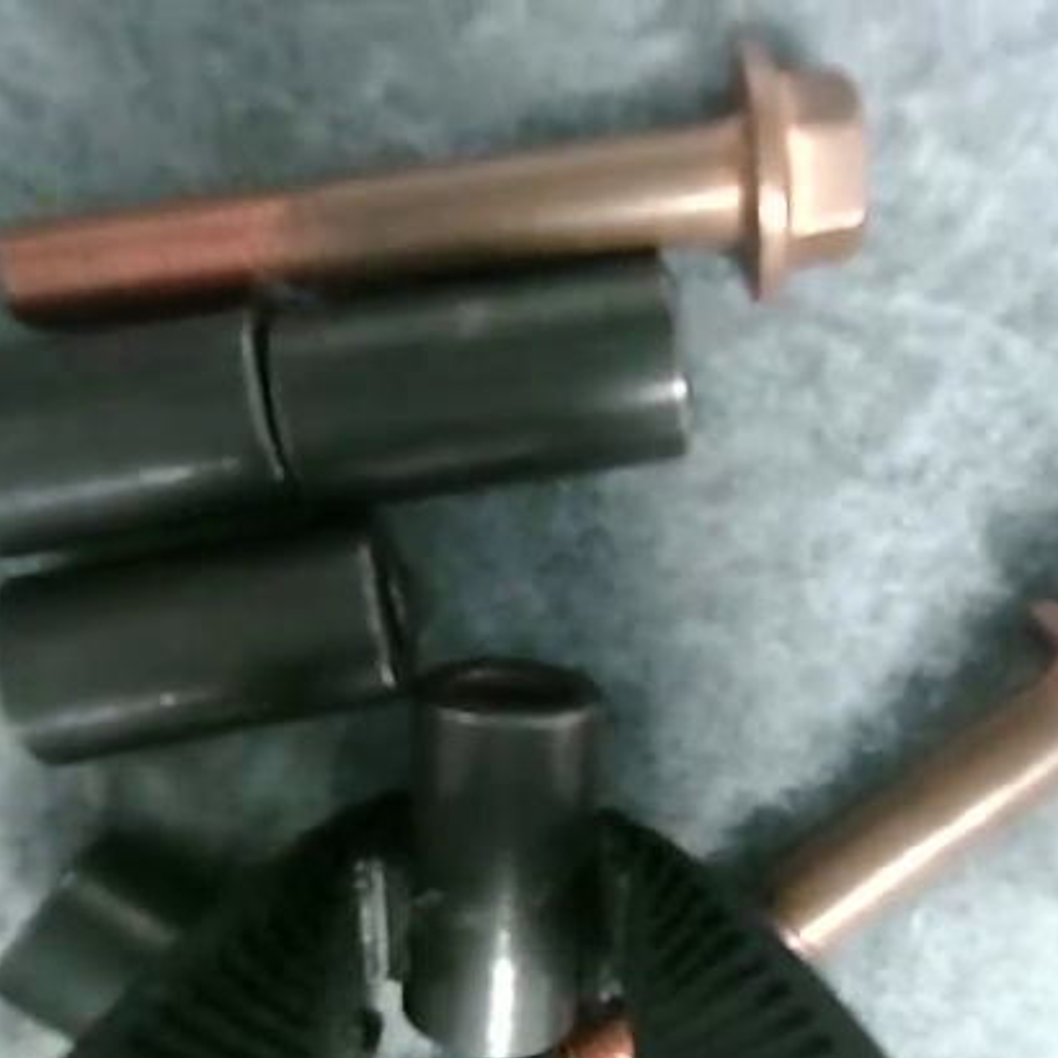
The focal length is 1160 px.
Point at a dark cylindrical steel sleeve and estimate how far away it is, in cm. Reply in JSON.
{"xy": [212, 638], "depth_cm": 9.7}
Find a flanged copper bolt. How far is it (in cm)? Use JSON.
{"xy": [770, 179], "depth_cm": 8.9}
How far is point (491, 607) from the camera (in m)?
0.11
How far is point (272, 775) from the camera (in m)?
0.12
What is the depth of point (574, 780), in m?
0.10
